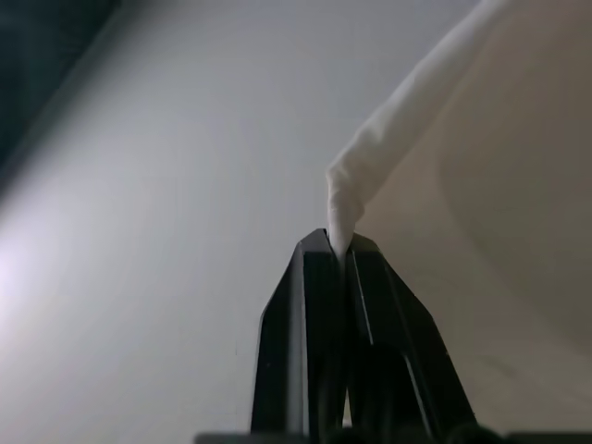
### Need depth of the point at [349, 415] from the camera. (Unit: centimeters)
6.7 centimeters

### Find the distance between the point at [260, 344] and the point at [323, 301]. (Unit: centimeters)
1.5 centimeters

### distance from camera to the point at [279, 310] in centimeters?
6.7 centimeters

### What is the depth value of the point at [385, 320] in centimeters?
6.4 centimeters

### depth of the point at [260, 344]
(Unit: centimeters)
6.2 centimeters

